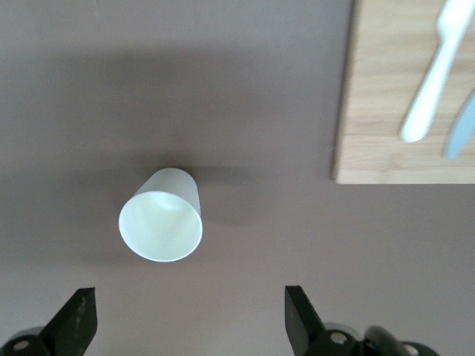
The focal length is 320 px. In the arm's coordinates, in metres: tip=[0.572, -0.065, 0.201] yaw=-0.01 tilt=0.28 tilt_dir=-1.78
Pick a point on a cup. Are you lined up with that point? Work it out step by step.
Cup: pixel (161, 223)
Where the gripper would land: (209, 160)
Gap right in the image ≈ -0.053 m
Gap up in the image ≈ -0.067 m
Image right, in the arm's axes = (cos(yaw), sin(yaw)) = (cos(-0.01), sin(-0.01)) = (1.000, -0.010)
Image up, in the arm's axes = (-sin(yaw), cos(yaw)) = (0.010, 1.000)
Move = gap right × image right + gap up × image up = -0.053 × (1.000, -0.010) + (-0.067) × (0.010, 1.000) = (-0.054, -0.066) m
Target = tip + move = (0.572, -0.065) + (-0.054, -0.066) = (0.518, -0.131) m
Distance to move = √((-0.054)² + (-0.066)²) = 0.085 m
Lined up (within 0.02 m)? 0.085 ≥ 0.02, so no
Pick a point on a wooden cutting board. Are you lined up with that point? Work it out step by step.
Wooden cutting board: pixel (398, 7)
Where the gripper would land: (209, 160)
Gap right in the image ≈ 0.168 m
Gap up in the image ≈ 0.147 m
Image right, in the arm's axes = (cos(yaw), sin(yaw)) = (cos(-0.01), sin(-0.01)) = (1.000, -0.010)
Image up, in the arm's axes = (-sin(yaw), cos(yaw)) = (0.010, 1.000)
Move = gap right × image right + gap up × image up = 0.168 × (1.000, -0.010) + 0.147 × (0.010, 1.000) = (0.169, 0.145) m
Target = tip + move = (0.572, -0.065) + (0.169, 0.145) = (0.741, 0.080) m
Distance to move = √(0.169² + 0.145²) = 0.223 m
Lined up (within 0.02 m)? 0.223 ≥ 0.02, so no
